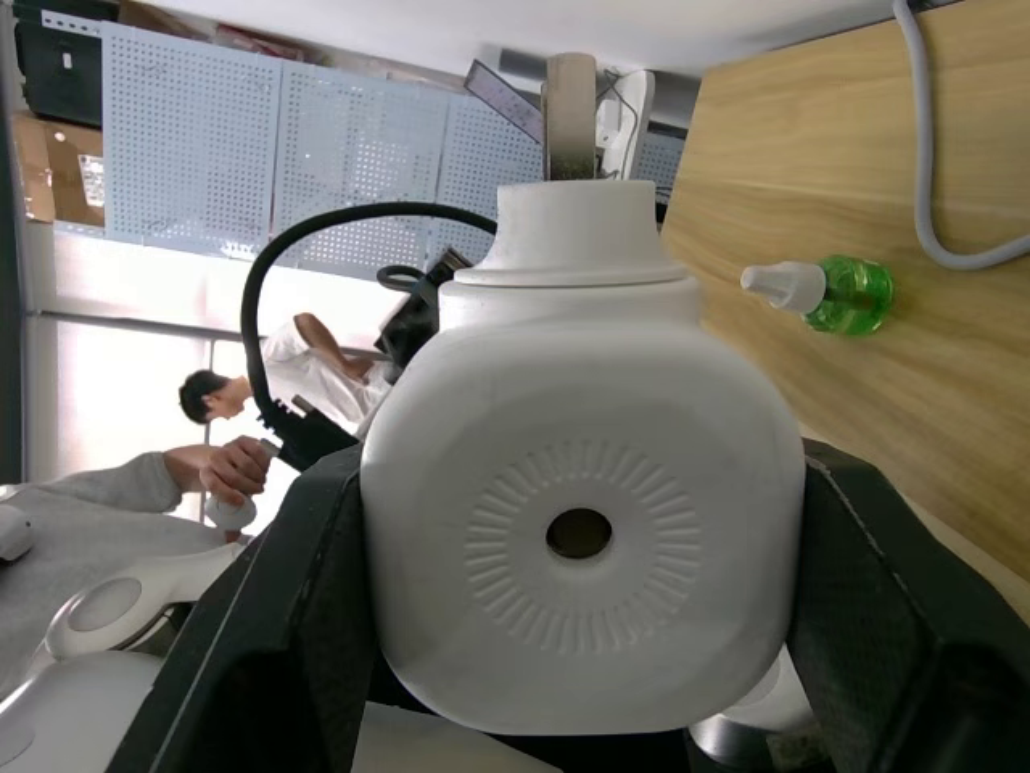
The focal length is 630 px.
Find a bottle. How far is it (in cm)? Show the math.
Position in the image: (842, 293)
Edges: (758, 294), (892, 294)
Span in pixels = 892 − 758 = 134 px
Actual span ≈ 7.0 cm
Depth = focal length × actual span / span in pixels = 630 × 7.0 / 134 = 32.9 cm
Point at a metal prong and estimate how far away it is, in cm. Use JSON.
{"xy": [573, 103], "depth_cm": 8.2}
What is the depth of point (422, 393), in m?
0.074
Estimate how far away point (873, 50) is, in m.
0.374
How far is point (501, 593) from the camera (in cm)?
8.0
